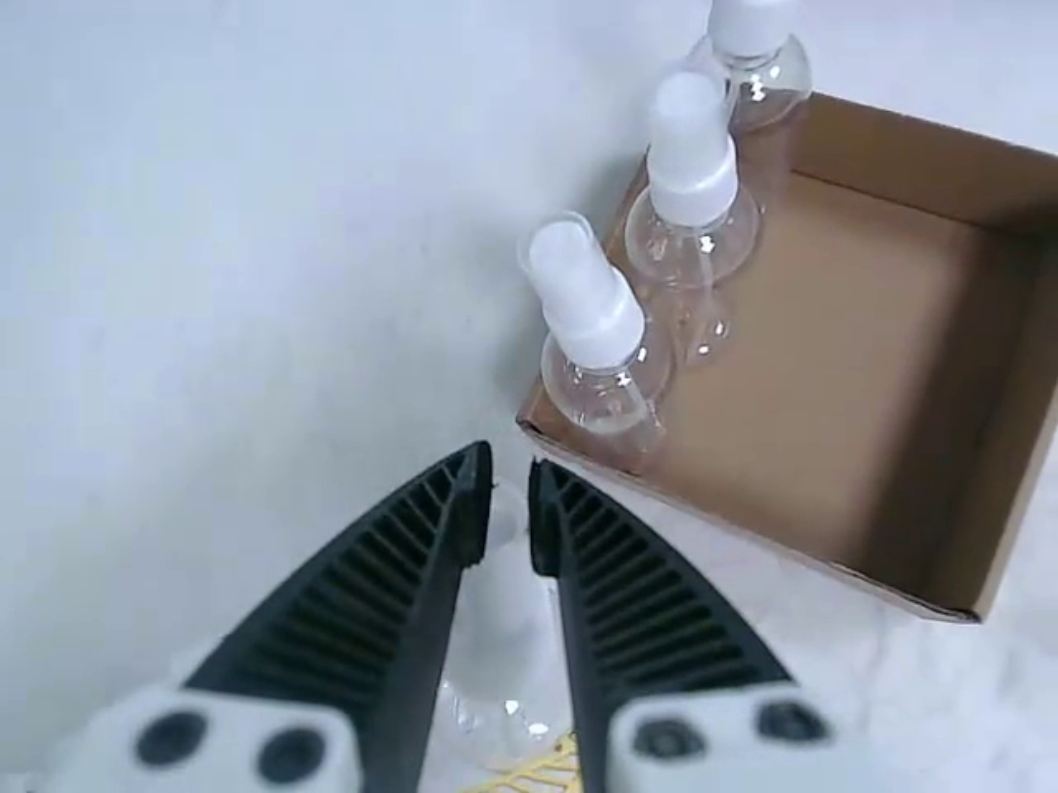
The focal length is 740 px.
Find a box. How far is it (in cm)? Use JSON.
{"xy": [862, 331], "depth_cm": 31.7}
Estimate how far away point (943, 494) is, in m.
0.293
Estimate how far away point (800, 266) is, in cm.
32.9
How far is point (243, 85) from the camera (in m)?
0.409
